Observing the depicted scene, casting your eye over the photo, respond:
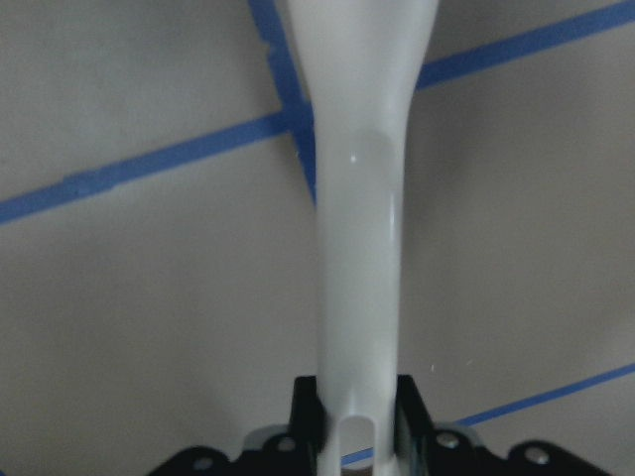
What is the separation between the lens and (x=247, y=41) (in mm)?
176

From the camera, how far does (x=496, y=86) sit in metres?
0.201

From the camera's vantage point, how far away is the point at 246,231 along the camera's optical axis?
218mm

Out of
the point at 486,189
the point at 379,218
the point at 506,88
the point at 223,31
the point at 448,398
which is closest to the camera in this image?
the point at 379,218

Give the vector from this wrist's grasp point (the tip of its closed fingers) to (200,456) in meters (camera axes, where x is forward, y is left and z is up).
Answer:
(-0.055, 0.039, 0.008)

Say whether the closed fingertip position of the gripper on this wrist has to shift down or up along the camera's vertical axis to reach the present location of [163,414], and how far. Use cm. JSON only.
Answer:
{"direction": "down", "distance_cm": 4.5}

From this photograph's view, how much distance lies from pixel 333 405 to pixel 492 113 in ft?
0.487

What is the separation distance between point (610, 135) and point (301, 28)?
0.598 ft

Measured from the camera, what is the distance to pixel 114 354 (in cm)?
24.2

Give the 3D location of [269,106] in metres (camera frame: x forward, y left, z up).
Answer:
(0.190, 0.020, 0.055)

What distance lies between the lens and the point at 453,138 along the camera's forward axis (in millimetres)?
211

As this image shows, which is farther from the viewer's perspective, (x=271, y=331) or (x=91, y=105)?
(x=271, y=331)

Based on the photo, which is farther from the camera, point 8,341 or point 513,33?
point 8,341

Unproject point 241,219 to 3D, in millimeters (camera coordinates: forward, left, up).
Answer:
(214, 36, 9)

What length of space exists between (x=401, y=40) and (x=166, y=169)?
0.402 feet

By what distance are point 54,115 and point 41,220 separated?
0.159 feet

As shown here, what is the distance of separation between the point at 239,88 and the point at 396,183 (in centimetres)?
9.4

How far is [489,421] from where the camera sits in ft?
1.062

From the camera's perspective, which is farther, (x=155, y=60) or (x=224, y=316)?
(x=224, y=316)

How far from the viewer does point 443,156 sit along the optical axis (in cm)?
21.4

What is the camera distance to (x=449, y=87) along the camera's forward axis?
198 mm

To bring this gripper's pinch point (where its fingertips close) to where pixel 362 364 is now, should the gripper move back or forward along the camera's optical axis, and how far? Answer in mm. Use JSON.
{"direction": "back", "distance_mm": 33}

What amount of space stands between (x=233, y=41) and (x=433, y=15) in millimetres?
87

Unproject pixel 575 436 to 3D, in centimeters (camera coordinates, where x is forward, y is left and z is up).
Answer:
(35.1, -19.7, -15.1)

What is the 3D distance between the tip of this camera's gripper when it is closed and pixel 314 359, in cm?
10.9

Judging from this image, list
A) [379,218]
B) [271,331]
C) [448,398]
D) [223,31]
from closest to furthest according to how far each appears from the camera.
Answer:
[379,218] < [223,31] < [271,331] < [448,398]

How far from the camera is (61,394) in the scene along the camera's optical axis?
0.821 ft
